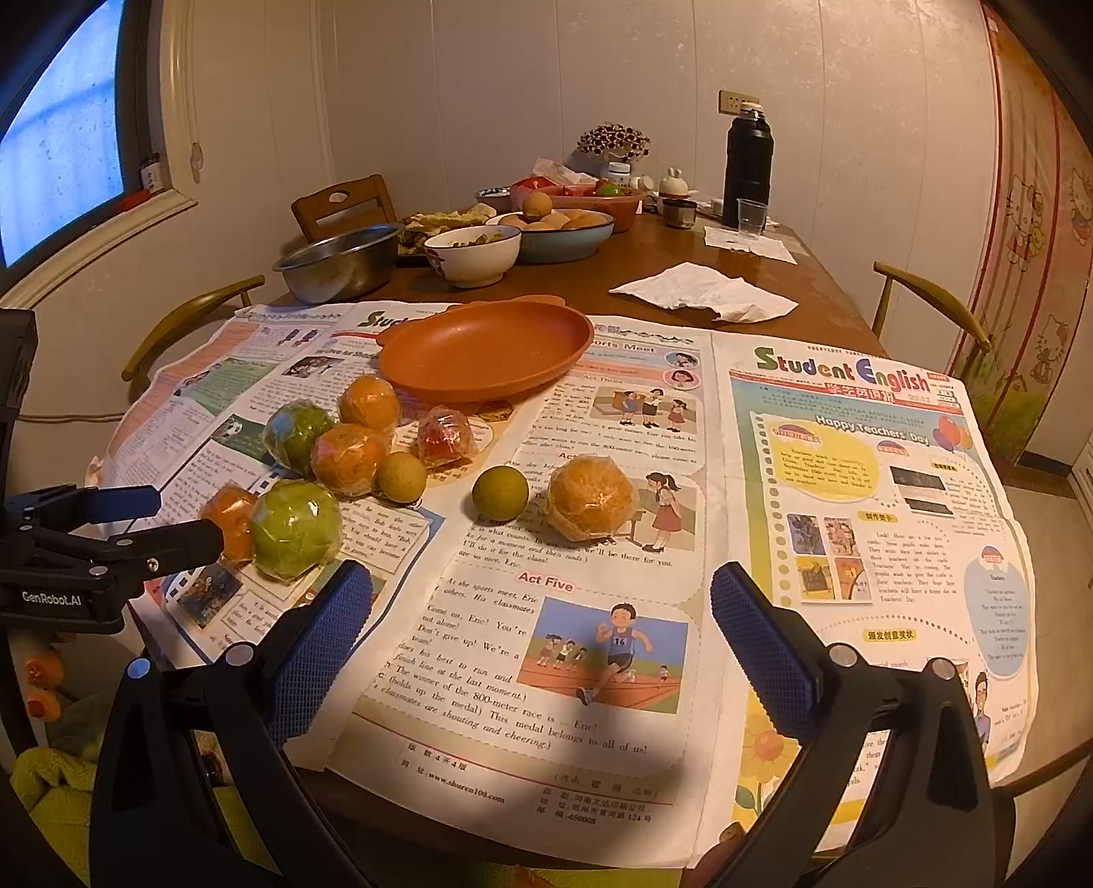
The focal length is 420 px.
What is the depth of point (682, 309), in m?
0.392
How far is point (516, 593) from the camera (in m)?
0.172
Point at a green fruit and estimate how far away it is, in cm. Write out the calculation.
Pixel: (499, 494)
Edges: (481, 513), (521, 473)
Size in the image = sqrt((521 - 481)**2 + (513 - 473)**2) = 57 px
Physical size ~ 2.7 cm
Distance from the camera = focal length * physical size / size in the image = 420 * 2.7 / 57 = 19.9 cm
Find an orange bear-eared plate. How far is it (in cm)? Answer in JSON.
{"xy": [510, 346], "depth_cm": 32.6}
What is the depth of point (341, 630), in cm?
8.6
